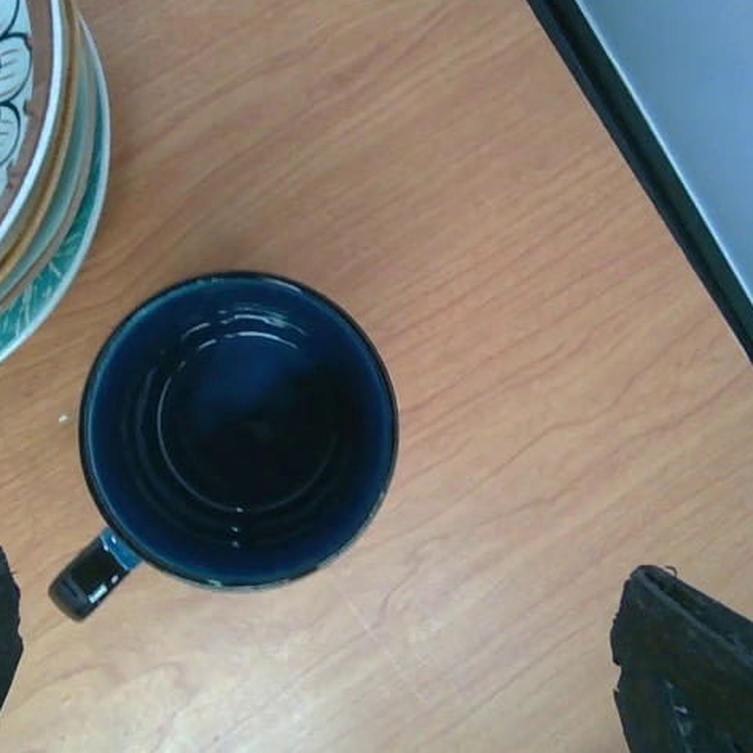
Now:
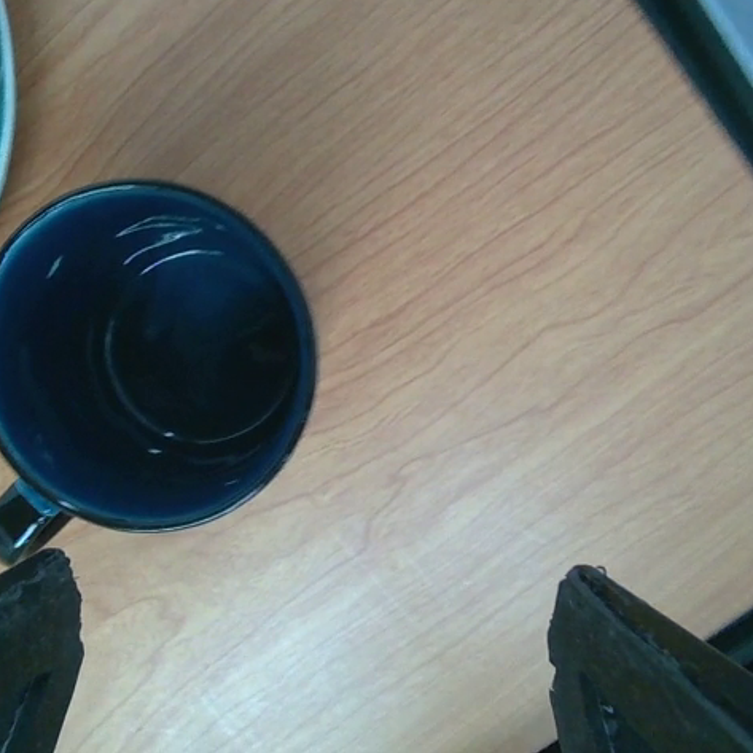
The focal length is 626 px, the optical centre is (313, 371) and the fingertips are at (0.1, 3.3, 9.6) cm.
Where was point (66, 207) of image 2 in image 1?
[177, 294]
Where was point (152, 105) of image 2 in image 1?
[219, 200]
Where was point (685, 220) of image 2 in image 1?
[668, 344]
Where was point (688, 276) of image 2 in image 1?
[670, 391]
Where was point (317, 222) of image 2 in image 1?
[359, 316]
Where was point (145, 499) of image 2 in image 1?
[195, 555]
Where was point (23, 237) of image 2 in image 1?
[137, 317]
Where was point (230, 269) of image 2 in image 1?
[279, 351]
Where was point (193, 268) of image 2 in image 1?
[246, 347]
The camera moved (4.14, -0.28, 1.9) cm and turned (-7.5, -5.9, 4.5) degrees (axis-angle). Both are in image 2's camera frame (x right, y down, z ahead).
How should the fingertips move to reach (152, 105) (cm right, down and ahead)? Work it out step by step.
Match in image 1: (219, 200)
Lens distortion: small
With the camera's turn undone = (219, 200) rotated by (7.5, 5.9, -4.5) degrees = (265, 117)
Disparity in x = 265 - 152 = 113 px
Pixels from centre = 265 - 313 = -48 px
Depth = (focal length · move right - pixels from centre · move ahead) / disparity = (626 · 4.14 - (-48) · 1.9) / 113 = (2591.64 - (-91.2)) / 113 = 2682.84 / 113 = 23.7 cm
Right of the camera = (x - centre x) · depth / focal length = (152 - 313) · 23.7 / 626 = -6.1 cm
Down from the camera = (y - centre y) · depth / focal length = (105 - 371) · 23.7 / 626 = -10.1 cm
From the fingertips = (right, down, depth) - fingertips = (-6.1, -10.1, 23.7) - (0.1, 3.3, 9.6) = (-6.2, -13.4, 14.1) cm
Between the fingers? no
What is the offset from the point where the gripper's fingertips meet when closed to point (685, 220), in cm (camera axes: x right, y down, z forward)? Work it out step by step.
Match in image 1: (668, 344)
Lens distortion: small
With the camera's turn undone = (668, 344) rotated by (7.5, 5.9, -4.5) degrees = (759, 223)
Disparity in x = 759 - 685 = 74 px
Pixels from centre = 759 - 313 = 446 px
Depth = (focal length · move right - pixels from centre · move ahead) / disparity = (626 · 4.14 - 446 · 1.9) / 74 = (2591.64 - 847.4) / 74 = 1744.24 / 74 = 23.6 cm
Right of the camera ≈ 14.3 cm
Down from the camera ≈ -5.7 cm
From the fingertips = (right, down, depth) - fingertips = (14.3, -5.7, 23.6) - (0.1, 3.3, 9.6) = (14.2, -9.0, 14.0) cm
Between the fingers? no
